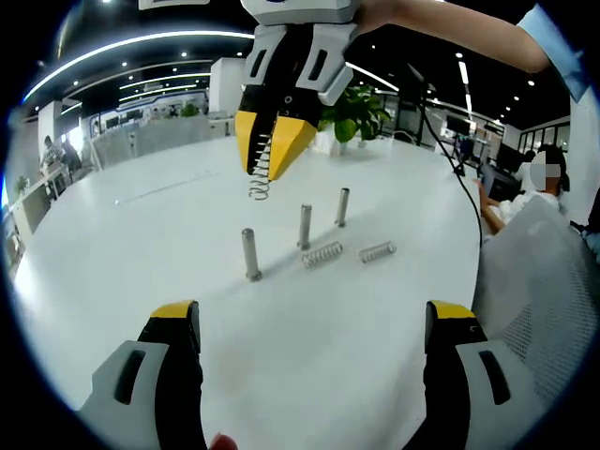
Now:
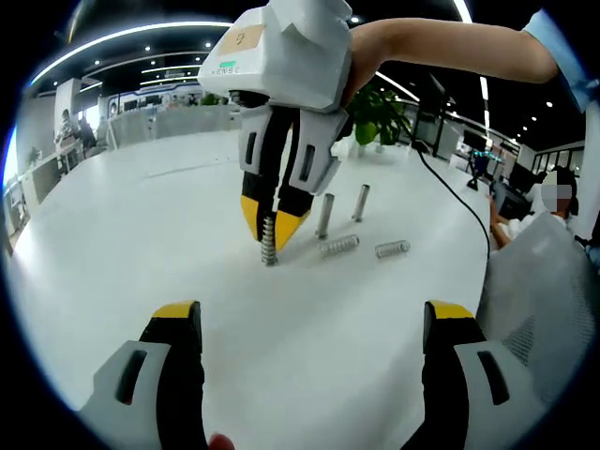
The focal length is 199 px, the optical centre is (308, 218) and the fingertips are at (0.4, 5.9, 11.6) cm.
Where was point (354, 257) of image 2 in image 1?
[338, 264]
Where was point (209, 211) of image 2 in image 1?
[194, 228]
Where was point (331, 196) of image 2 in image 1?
[308, 206]
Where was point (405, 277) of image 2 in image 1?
[393, 280]
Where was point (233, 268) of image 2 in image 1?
[220, 284]
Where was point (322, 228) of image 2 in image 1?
[303, 238]
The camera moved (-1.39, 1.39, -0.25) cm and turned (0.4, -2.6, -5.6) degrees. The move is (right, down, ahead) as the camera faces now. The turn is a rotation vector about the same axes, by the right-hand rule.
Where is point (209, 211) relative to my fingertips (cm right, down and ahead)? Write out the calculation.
Same point in image 1: (194, 228)
Lens distortion: too large to triangulate
Depth ≈ 26.9 cm
Right of the camera ≈ -14.6 cm
Down from the camera ≈ -1.1 cm
Offset = (right, down, depth) − fingertips = (-14.6, -1.1, 26.9) − (0.4, 5.9, 11.6) = (-15.0, -7.0, 15.3) cm
Between the fingers? no
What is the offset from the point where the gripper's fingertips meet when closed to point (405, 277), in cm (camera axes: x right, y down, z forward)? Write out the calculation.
Same point in image 1: (393, 280)
Lens distortion: too large to triangulate
Depth ≈ 20.7 cm
Right of the camera ≈ 11.5 cm
Down from the camera ≈ 6.9 cm
Offset = (right, down, depth) − fingertips = (11.5, 6.9, 20.7) − (0.4, 5.9, 11.6) = (11.1, 1.0, 9.1) cm
Between the fingers? no
